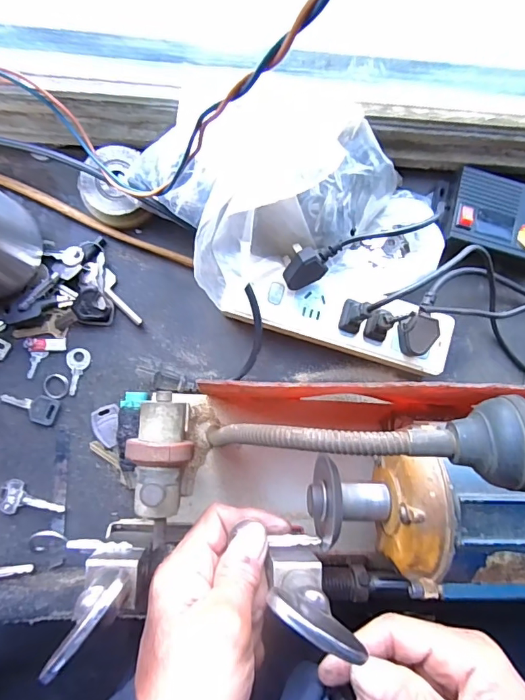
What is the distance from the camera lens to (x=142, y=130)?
38.0cm

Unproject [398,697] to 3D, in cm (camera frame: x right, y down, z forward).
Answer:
(6.5, 16.6, 22.9)

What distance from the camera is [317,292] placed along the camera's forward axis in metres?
0.390

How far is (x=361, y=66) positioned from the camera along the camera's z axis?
1.079ft

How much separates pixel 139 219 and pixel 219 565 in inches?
10.88

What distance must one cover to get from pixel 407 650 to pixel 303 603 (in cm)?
7.4

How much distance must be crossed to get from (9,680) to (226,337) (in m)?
1.104

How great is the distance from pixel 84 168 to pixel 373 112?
230mm

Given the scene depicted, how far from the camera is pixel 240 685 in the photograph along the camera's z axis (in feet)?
0.714

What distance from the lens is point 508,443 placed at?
18.6cm

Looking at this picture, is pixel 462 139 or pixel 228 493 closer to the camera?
pixel 228 493

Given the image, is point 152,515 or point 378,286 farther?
point 378,286

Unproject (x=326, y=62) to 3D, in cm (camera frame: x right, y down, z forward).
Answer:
(4.4, -20.0, 32.6)

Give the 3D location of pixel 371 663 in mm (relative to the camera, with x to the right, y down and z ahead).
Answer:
(55, 158, 241)

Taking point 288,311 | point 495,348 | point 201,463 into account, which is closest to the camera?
point 201,463

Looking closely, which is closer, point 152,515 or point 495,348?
point 152,515

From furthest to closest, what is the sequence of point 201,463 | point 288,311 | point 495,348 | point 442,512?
point 495,348 → point 288,311 → point 201,463 → point 442,512

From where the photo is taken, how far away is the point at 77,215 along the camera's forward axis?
396 millimetres

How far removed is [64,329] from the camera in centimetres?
39.2

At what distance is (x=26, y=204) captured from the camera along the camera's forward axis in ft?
1.296

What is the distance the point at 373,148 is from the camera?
0.374 meters

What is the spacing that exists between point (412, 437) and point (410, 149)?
11.85 inches

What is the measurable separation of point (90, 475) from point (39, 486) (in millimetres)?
40
